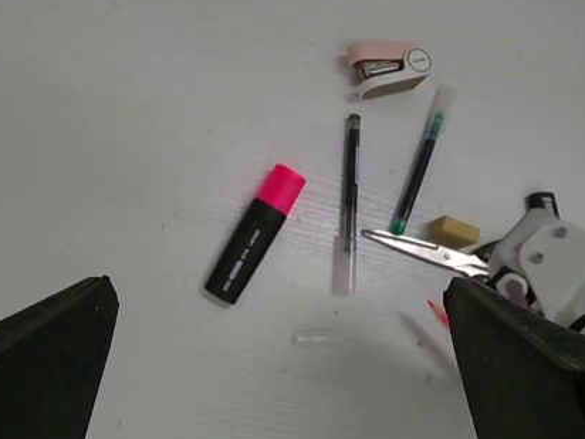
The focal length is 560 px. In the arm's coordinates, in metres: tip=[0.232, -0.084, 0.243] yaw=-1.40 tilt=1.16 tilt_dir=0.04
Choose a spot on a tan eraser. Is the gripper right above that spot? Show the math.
Tan eraser: at (447, 230)
Going straight down, the gripper lands at: (190, 338)
Offset right in the image: about 0.188 m
Offset up in the image: about 0.081 m
Image right, in the arm's axes = (cos(yaw), sin(yaw)) = (cos(-1.40), sin(-1.40)) = (0.170, -0.985)
Image up, in the arm's axes = (-sin(yaw), cos(yaw)) = (0.985, 0.170)
Move = offset right * image right + offset up * image up = 0.188 * (0.170, -0.985) + 0.081 * (0.985, 0.170) = (0.112, -0.171) m
Target = tip + move = (0.232, -0.084) + (0.112, -0.171) = (0.344, -0.255) m
Distance to move = sqrt(0.112^2 + (-0.171)^2) = 0.204 m
Lined up (within 0.02 m)? 0.204 >= 0.02, so no
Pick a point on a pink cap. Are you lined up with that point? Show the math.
Pink cap: at (284, 183)
Going straight down, the gripper lands at: (190, 338)
Offset right in the image: about 0.059 m
Offset up in the image: about 0.108 m
Image right, in the arm's axes = (cos(yaw), sin(yaw)) = (cos(-1.40), sin(-1.40)) = (0.170, -0.985)
Image up, in the arm's axes = (-sin(yaw), cos(yaw)) = (0.985, 0.170)
Move = offset right * image right + offset up * image up = 0.059 * (0.170, -0.985) + 0.108 * (0.985, 0.170) = (0.116, -0.040) m
Target = tip + move = (0.232, -0.084) + (0.116, -0.040) = (0.348, -0.124) m
Distance to move = sqrt(0.116^2 + (-0.040)^2) = 0.123 m
Lined up (within 0.02 m)? 0.123 >= 0.02, so no
